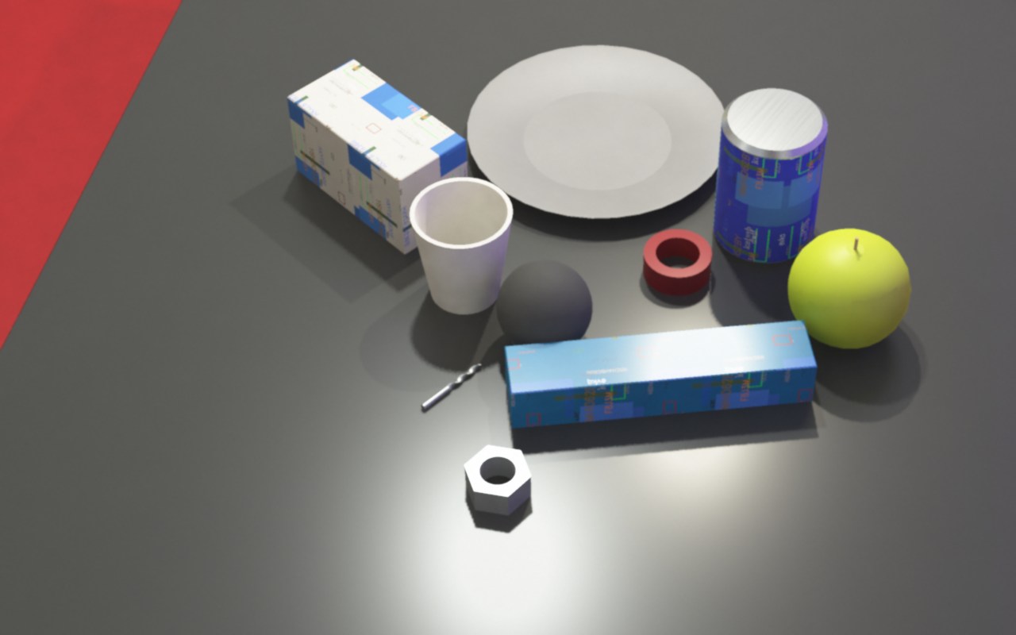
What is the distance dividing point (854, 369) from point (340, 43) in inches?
20.77

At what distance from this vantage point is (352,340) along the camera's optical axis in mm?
1356

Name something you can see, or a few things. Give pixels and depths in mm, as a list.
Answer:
- can [769,175]: 1332 mm
- cup [462,224]: 1379 mm

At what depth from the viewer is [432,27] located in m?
1.598

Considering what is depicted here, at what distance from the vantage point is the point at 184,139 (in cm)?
150.8

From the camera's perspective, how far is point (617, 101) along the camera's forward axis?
1522mm

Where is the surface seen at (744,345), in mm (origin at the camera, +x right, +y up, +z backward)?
(160, -19, -1296)

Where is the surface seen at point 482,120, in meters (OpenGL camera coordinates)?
(-0.019, 0.153, -1.494)

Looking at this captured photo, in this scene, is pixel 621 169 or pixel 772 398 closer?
pixel 772 398

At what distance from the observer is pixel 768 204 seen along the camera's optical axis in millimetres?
1352

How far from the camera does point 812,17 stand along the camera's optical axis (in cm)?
159.7

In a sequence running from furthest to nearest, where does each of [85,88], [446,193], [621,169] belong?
[85,88], [621,169], [446,193]

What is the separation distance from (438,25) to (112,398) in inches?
18.08

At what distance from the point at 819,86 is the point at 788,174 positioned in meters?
0.228

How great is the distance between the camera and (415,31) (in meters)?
1.595

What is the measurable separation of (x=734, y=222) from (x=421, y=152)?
0.231 meters

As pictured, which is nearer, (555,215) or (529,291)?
(529,291)

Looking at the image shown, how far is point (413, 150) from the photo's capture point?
1.382 m
